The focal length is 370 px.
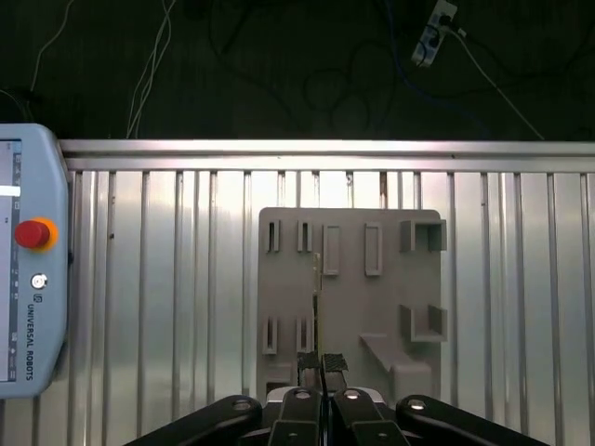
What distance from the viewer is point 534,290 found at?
42.5 cm

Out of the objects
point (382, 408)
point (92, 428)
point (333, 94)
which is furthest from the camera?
point (333, 94)

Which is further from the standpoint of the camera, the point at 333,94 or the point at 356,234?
the point at 333,94

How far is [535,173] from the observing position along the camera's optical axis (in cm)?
43.3

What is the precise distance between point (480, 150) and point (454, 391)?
0.925ft

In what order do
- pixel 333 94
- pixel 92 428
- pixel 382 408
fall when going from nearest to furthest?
pixel 382 408 < pixel 92 428 < pixel 333 94

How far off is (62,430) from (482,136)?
137.7cm

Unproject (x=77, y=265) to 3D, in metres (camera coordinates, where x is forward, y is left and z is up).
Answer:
(0.424, 0.253, -0.043)

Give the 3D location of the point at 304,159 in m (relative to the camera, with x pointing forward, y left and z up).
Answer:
(0.433, -0.010, 0.081)

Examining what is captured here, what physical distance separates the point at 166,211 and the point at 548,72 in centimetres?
145.4

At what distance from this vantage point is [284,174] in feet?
1.431

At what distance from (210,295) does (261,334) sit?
75 mm

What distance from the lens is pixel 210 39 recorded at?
4.258 feet

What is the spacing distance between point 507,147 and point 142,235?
1.445 feet

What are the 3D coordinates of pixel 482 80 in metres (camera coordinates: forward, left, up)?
(1.288, -0.660, 0.523)

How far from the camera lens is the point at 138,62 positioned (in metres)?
1.297

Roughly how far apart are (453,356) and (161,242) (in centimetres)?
36.1

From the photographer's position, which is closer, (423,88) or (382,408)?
(382,408)

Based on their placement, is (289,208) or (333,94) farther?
(333,94)

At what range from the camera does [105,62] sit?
129.9 cm

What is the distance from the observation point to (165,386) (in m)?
0.417

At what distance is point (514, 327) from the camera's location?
0.422m

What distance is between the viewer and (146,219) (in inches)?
16.93
